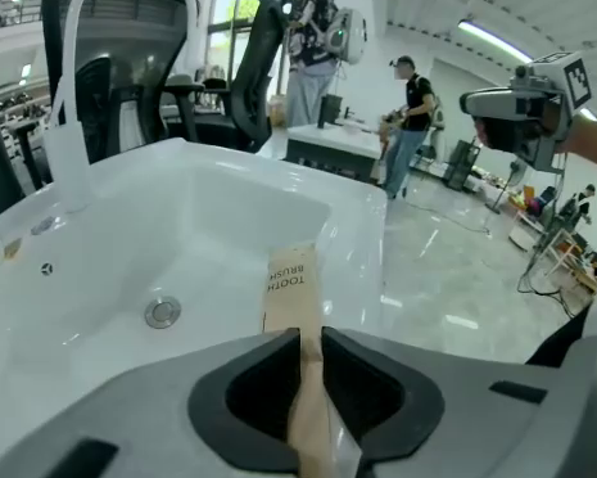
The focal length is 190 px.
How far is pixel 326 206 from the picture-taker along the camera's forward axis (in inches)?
10.20

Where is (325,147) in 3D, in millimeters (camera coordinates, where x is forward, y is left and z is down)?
(756, -111, -383)

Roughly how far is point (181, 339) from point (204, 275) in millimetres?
117

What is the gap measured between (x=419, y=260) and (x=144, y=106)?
1.930 metres

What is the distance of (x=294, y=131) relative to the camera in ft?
2.512

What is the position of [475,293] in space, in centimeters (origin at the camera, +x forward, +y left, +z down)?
(120.5, -141.9, 45.0)

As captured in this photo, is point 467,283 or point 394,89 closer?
point 467,283

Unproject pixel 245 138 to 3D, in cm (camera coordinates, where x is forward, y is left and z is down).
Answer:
(83.0, 24.8, -47.0)

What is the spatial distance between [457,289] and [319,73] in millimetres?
1938

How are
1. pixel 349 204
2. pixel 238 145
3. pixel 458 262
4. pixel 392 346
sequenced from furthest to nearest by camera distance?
1. pixel 458 262
2. pixel 238 145
3. pixel 349 204
4. pixel 392 346

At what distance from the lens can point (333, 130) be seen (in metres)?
1.000

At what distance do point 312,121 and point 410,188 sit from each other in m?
2.221

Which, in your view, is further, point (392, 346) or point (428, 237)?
point (428, 237)

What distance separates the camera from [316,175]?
0.308 meters

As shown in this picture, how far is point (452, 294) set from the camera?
118.6 centimetres

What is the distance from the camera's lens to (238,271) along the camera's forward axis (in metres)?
0.341

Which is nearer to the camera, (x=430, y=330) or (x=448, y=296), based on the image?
(x=430, y=330)

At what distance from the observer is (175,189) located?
1.029 feet

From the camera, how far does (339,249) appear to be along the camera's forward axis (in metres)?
0.195

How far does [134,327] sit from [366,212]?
394 millimetres

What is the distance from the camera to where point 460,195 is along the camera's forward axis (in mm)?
3077

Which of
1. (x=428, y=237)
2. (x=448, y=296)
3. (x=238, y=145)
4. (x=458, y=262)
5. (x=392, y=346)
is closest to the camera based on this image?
(x=392, y=346)

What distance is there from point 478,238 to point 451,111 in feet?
9.924
